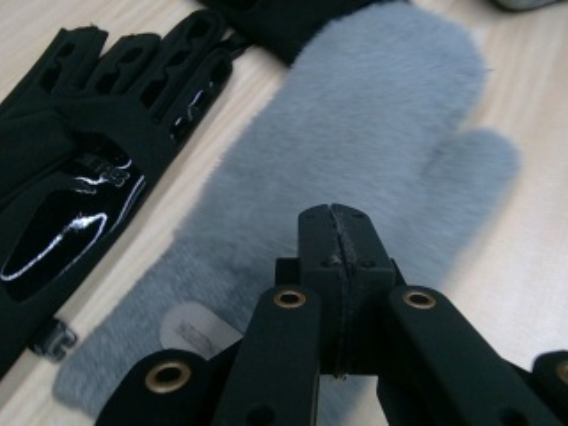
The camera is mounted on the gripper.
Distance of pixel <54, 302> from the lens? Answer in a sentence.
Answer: The z-distance from the camera to pixel <54, 302> is 14.9 cm.
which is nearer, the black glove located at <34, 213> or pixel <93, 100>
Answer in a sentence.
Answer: Comparing how far the black glove located at <34, 213> and pixel <93, 100> are from the camera, the nearer is the black glove located at <34, 213>.
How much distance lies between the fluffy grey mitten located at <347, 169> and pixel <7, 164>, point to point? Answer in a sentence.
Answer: The direct distance between the fluffy grey mitten located at <347, 169> and pixel <7, 164> works out to 14.4 cm.
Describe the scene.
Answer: A fluffy grey mitten lies on a light wood-grain surface, with a black glove with shiny patches to its left. More black fabric shows at the top edge, and a dark gripper reaches in from the bottom.
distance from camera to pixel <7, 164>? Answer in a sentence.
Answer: From where the picture was taken, pixel <7, 164> is about 16.5 cm away.
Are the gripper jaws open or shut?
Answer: Shut
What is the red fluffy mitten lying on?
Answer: The mitten is grey, not red; it's on a light wood-grain surface.
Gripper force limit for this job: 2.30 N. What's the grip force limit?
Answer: 2.30 N
